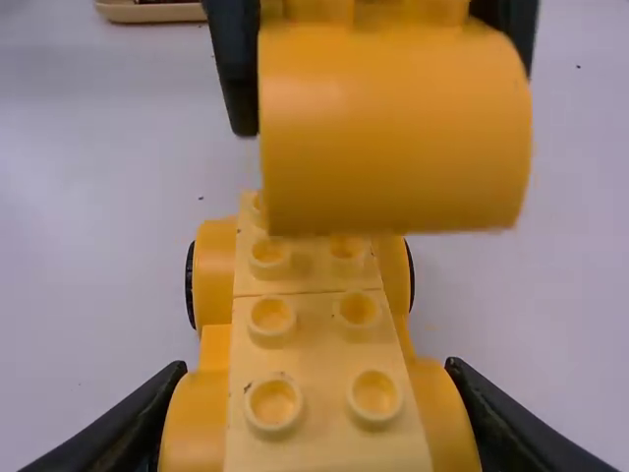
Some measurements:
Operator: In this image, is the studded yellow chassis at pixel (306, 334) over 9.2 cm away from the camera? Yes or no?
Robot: No
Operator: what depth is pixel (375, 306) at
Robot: 7.6 cm
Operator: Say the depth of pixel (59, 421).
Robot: 9.8 cm
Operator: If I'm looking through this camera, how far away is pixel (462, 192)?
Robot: 4.7 cm
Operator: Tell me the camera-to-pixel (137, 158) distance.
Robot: 18.5 cm
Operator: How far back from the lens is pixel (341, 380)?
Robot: 6.7 cm
